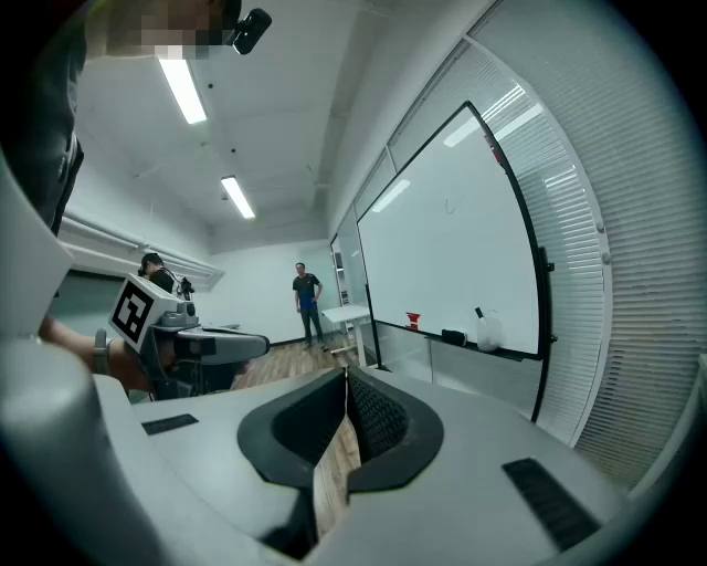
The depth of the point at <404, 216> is 3 ft.
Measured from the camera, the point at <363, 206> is 7 ft away.
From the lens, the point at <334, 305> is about 13 ft away.
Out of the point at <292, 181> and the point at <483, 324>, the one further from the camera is the point at <292, 181>.
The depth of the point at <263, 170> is 7 ft.
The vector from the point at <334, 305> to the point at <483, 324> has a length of 11 ft.
